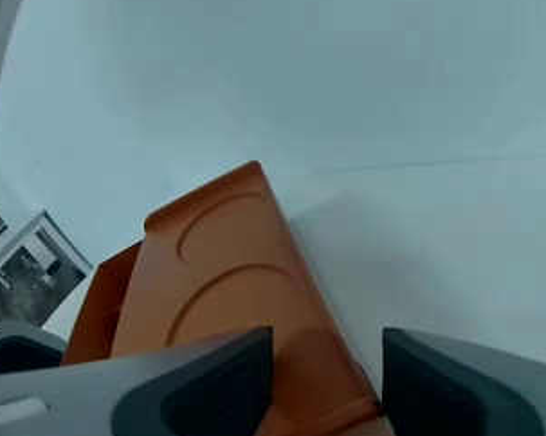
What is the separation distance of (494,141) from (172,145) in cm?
51.2

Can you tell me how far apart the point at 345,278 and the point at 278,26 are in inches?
11.11

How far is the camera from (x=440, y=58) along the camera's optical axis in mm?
210

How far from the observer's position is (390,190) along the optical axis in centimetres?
29.0

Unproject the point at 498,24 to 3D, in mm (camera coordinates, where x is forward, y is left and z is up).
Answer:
(159, -198, 180)

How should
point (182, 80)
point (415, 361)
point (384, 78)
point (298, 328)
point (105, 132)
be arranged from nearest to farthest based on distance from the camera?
point (415, 361) < point (298, 328) < point (384, 78) < point (182, 80) < point (105, 132)

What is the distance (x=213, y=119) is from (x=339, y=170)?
0.21 m

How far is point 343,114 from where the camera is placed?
30.7 cm

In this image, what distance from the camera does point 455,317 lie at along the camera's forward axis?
16.7cm

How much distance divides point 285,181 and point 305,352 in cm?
32.5

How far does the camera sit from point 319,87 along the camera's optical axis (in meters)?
0.30

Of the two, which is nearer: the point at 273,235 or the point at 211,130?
the point at 273,235

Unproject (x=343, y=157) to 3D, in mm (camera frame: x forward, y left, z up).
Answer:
(347, -92, 81)

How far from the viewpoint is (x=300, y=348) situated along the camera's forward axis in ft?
0.36

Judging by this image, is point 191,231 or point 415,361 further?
point 191,231

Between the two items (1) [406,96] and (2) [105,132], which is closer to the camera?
(1) [406,96]

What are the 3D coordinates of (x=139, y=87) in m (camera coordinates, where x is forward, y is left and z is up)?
(0.438, 0.239, 0.219)

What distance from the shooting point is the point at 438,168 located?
0.27 m

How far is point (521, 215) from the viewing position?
0.597 ft

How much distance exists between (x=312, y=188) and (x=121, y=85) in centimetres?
40.0

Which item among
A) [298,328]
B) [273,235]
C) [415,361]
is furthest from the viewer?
[273,235]

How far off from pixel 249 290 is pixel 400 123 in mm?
256

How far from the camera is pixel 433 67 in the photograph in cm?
22.0
